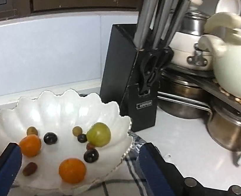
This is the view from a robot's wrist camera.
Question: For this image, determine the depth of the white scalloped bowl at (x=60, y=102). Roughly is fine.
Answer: Roughly 426 mm

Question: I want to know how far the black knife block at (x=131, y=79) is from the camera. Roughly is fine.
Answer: Roughly 361 mm

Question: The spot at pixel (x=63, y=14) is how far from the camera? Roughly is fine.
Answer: Roughly 433 mm

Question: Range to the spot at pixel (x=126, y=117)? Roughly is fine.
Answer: Roughly 356 mm

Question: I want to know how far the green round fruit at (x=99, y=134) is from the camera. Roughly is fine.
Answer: Roughly 344 mm

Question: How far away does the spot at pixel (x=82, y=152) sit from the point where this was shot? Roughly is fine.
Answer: Roughly 343 mm

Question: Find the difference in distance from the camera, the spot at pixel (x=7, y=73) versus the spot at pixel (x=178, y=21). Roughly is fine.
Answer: Roughly 96 mm

